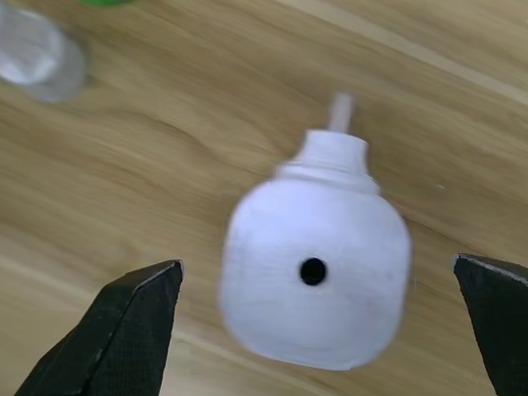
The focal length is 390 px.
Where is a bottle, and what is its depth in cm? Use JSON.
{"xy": [28, 51], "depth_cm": 12.5}
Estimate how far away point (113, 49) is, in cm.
15.3
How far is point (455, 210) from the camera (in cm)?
15.6
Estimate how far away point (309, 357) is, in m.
0.113
